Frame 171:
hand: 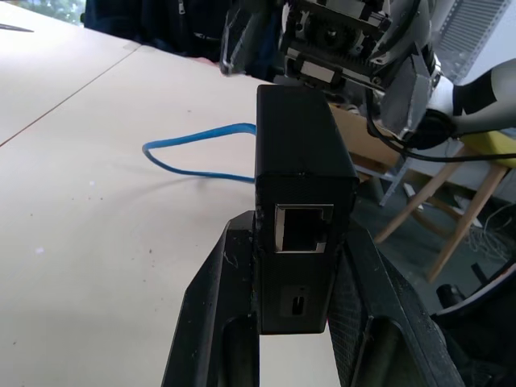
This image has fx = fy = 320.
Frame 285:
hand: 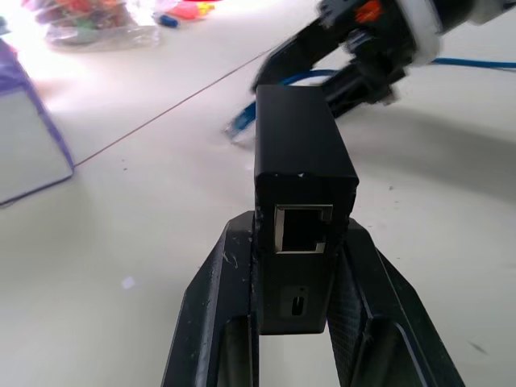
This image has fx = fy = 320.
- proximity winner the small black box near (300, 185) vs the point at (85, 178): The small black box near (300, 185)
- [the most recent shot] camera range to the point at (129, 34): 39.1 cm
